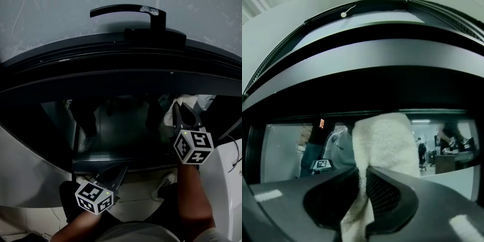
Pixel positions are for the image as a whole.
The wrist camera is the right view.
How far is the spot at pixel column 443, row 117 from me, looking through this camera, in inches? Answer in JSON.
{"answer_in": 6.3}

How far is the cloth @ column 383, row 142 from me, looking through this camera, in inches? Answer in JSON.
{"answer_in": 3.8}

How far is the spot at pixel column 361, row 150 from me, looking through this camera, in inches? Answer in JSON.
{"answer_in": 4.2}

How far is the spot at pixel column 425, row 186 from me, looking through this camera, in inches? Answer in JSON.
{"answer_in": 1.7}

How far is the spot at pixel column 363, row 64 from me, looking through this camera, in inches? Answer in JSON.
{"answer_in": 3.2}

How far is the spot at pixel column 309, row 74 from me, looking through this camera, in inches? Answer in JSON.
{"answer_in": 3.8}

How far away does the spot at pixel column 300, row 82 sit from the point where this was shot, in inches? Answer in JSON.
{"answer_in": 3.8}

